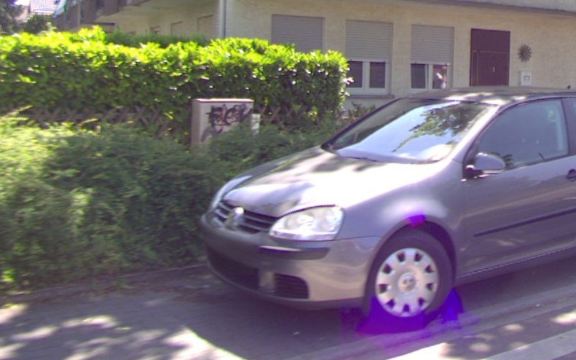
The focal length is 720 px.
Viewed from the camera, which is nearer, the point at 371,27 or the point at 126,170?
the point at 126,170

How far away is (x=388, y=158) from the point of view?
16.6ft

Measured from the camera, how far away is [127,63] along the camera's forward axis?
33.4 ft

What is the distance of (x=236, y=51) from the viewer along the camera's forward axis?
11200 mm

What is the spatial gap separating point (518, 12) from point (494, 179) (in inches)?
552

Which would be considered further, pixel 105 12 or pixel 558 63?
pixel 105 12

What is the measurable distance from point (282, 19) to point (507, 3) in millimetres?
6339

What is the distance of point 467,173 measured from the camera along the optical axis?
4.69m

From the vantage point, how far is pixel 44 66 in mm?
9760

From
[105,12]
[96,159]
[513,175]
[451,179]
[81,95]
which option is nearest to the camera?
[451,179]

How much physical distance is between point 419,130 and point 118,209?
8.14 feet

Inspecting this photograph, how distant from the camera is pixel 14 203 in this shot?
5909 mm

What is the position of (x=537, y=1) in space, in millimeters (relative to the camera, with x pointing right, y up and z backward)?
(6730, 4601, -18488)

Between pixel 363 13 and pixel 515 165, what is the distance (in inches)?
486

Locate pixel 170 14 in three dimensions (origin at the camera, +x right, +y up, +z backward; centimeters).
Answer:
(-322, 446, -2088)

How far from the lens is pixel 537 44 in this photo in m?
18.7

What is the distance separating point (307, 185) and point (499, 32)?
14.9 metres

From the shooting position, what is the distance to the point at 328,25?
16485 millimetres

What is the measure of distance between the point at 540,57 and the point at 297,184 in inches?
624

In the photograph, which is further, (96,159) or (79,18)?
(79,18)

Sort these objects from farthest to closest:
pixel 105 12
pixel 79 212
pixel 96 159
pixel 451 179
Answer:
pixel 105 12 → pixel 96 159 → pixel 79 212 → pixel 451 179

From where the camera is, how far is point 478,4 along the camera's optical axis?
1643 cm

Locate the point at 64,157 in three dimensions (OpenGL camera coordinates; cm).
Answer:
(-178, 20, -640)
